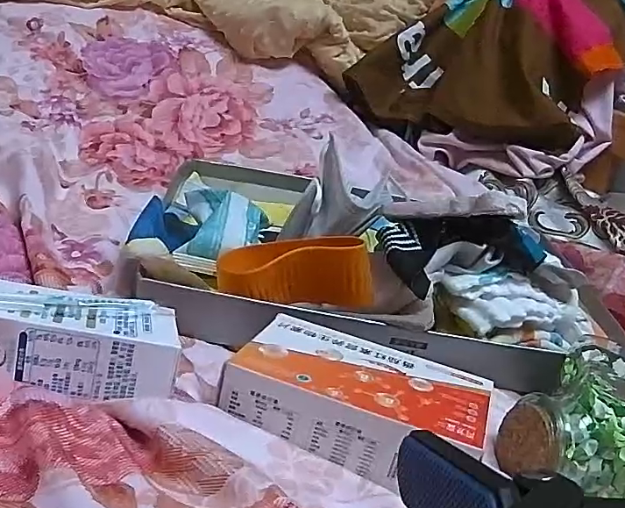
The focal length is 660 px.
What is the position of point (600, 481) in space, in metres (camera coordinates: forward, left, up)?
(0.315, -0.160, -0.118)

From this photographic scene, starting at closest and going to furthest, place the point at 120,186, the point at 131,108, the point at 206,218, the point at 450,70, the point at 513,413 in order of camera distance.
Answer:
1. the point at 513,413
2. the point at 206,218
3. the point at 120,186
4. the point at 131,108
5. the point at 450,70

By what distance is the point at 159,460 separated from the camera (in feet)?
0.811

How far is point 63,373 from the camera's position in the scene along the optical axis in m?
0.281

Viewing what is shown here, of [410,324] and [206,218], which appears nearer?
[410,324]

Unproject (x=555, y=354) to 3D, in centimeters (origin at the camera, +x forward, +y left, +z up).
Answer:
(40.1, -15.9, -6.2)

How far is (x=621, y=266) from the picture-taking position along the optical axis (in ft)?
1.798

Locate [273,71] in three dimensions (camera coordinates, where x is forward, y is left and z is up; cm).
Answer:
(87.6, 4.9, 24.9)

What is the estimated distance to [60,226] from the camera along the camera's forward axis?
46.7cm

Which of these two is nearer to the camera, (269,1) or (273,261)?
(273,261)

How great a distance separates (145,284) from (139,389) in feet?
0.315

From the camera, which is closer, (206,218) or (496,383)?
(496,383)

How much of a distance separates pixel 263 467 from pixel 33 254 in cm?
21.0

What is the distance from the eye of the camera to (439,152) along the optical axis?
32.05 inches

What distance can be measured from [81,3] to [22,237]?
516 millimetres

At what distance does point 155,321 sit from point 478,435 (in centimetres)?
16.2

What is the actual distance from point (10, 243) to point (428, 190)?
47.9 cm

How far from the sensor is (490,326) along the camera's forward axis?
414mm

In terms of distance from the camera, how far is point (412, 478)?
13.0cm

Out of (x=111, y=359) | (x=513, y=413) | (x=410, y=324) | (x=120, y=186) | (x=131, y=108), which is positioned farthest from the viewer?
(x=131, y=108)

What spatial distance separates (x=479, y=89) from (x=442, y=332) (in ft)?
1.600

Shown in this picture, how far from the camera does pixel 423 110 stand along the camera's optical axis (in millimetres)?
837

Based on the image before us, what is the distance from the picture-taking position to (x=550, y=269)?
0.430 meters
